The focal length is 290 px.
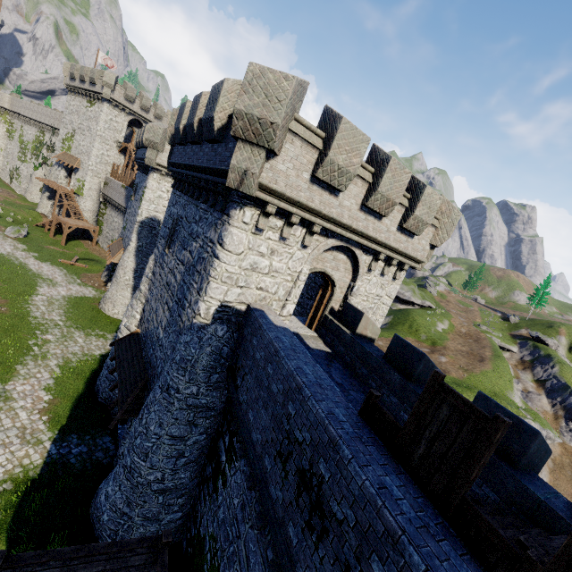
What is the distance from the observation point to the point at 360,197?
1052 centimetres

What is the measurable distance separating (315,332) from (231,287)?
16.5ft

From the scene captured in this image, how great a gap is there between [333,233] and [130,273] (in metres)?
21.9

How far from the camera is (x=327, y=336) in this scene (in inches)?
485

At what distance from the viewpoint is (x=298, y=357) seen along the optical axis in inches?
290

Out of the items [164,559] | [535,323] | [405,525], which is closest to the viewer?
[405,525]

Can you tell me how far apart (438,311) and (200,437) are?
52.4 metres

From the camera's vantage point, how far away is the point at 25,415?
14.4 m

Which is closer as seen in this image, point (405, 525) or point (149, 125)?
point (405, 525)

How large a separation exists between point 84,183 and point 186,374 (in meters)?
45.4

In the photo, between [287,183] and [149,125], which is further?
[149,125]

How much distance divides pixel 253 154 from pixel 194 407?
8.54 metres

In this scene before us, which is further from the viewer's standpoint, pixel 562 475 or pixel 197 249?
pixel 562 475

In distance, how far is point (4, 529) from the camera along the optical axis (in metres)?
9.86

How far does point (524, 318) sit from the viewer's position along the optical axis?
207ft

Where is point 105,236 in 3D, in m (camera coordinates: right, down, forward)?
(-27.13, -7.44, 42.88)

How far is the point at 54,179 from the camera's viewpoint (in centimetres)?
4534

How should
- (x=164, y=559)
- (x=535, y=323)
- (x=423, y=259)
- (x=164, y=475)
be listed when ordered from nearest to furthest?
(x=164, y=559), (x=164, y=475), (x=423, y=259), (x=535, y=323)

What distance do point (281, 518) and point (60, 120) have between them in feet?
217

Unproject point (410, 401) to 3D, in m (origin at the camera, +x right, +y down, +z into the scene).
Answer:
(3.59, 3.33, 8.23)

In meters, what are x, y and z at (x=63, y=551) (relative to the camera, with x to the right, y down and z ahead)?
(-5.86, 6.99, 7.52)

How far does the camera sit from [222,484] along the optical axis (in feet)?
31.3

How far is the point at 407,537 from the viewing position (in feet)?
11.6
